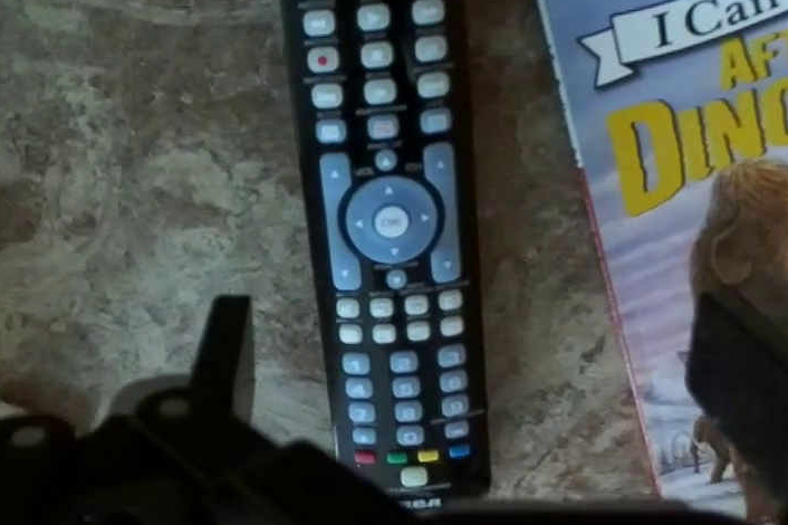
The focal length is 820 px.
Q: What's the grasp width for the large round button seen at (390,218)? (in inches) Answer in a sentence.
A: Width-wise, the large round button seen at (390,218) comes in at 1.0 inches.
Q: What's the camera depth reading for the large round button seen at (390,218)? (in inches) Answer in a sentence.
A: The estimated depth of the large round button seen at (390,218) from the camera is 8.7 inches.
